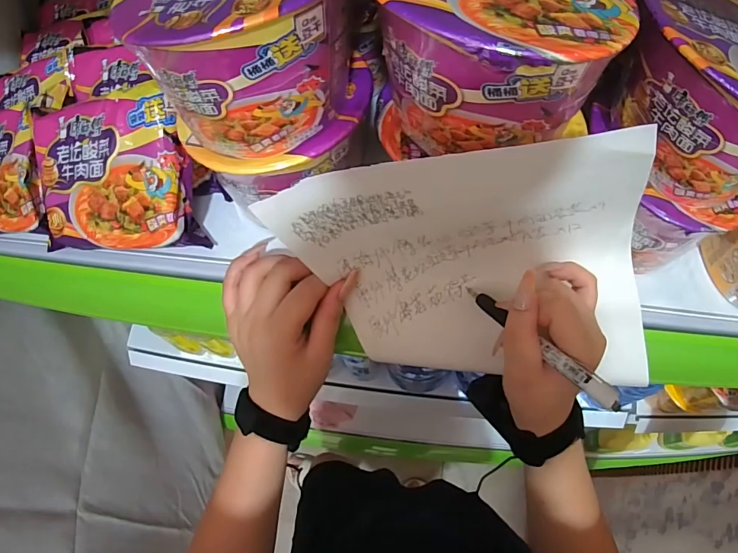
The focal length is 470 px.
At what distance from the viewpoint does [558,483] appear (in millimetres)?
310

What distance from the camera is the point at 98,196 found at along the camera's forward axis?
0.32 meters

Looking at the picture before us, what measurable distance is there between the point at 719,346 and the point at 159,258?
0.47 meters

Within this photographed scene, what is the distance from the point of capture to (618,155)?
0.19 m

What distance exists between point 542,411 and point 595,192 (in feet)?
0.48

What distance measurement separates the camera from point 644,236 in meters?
0.28

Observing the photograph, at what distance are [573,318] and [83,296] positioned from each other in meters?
0.57

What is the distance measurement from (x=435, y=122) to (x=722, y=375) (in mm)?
336

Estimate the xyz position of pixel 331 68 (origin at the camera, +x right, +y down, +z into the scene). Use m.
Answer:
(-0.021, -0.110, 0.230)

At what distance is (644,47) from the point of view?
0.19 metres

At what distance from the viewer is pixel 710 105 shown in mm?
169

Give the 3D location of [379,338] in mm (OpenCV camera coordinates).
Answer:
(8, 46, 345)

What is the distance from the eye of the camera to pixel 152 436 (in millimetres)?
859

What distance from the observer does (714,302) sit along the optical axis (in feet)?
1.05

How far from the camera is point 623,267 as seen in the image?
0.991ft

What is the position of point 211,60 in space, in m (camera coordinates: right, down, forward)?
(-0.073, -0.098, 0.188)
